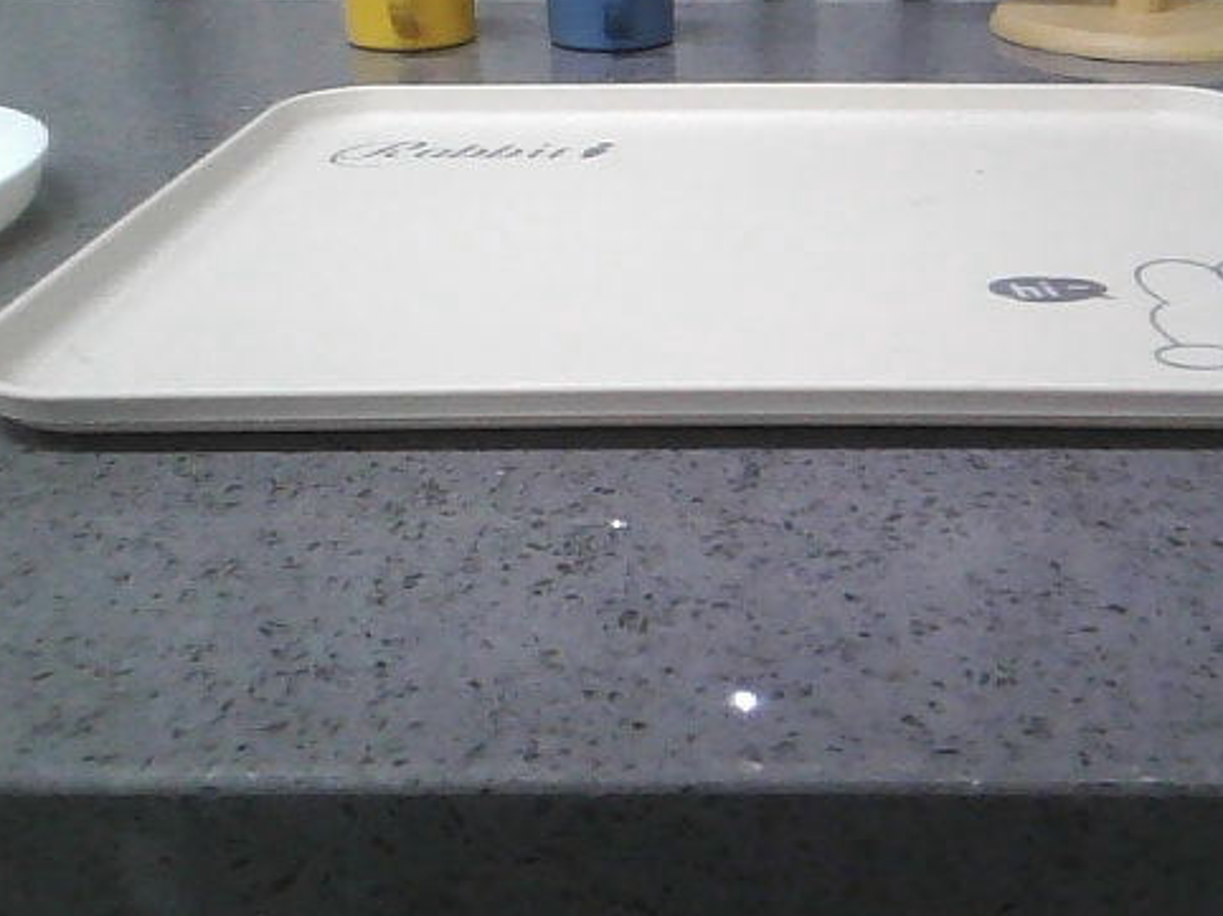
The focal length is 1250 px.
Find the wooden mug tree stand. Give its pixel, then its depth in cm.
(1145, 21), 66.1 cm
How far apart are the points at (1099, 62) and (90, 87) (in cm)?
61.9
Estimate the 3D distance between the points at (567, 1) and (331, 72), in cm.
23.4
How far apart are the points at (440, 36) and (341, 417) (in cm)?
41.4
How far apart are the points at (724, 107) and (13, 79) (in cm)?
54.4
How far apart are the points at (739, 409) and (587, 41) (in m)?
0.410
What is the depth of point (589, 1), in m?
0.621
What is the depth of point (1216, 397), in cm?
26.5
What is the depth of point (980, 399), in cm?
26.3
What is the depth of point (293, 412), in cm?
26.3
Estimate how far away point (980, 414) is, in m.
0.265
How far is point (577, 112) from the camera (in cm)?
50.5
